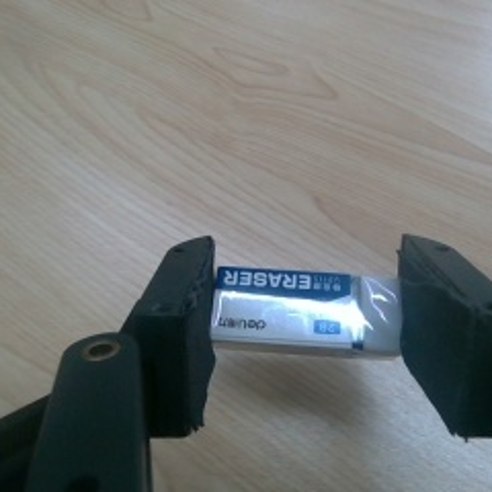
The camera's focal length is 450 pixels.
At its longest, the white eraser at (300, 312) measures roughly 3.7 centimeters.
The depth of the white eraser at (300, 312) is 8.7 centimeters.
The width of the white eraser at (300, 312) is 1.6 centimeters.
